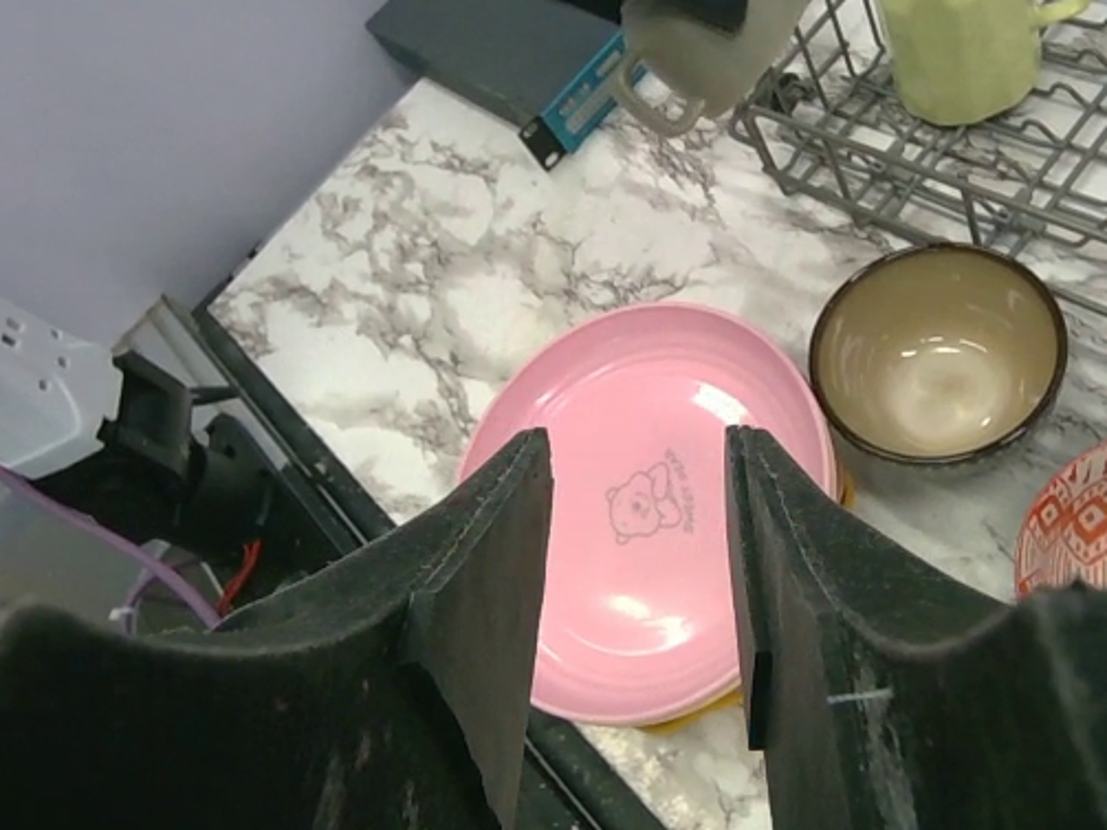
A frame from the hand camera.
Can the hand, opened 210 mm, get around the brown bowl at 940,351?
Yes
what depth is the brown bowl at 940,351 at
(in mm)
From where the picture was taken, the brown bowl at 940,351 is about 433 mm away.
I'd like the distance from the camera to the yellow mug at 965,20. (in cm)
The yellow mug at 965,20 has a depth from the camera of 44.3 cm.
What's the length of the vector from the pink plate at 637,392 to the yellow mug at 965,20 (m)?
The Euclidean distance from the pink plate at 637,392 to the yellow mug at 965,20 measures 0.256 m.
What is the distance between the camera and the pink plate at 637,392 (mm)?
The pink plate at 637,392 lies at roughly 446 mm from the camera.
